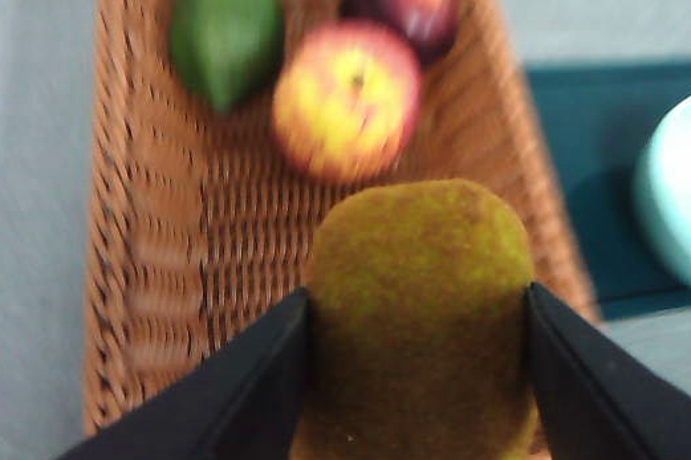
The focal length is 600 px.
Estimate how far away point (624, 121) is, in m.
0.394
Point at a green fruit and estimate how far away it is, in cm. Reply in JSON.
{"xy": [228, 12], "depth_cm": 28.8}
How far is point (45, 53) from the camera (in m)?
0.328
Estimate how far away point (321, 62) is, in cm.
27.1
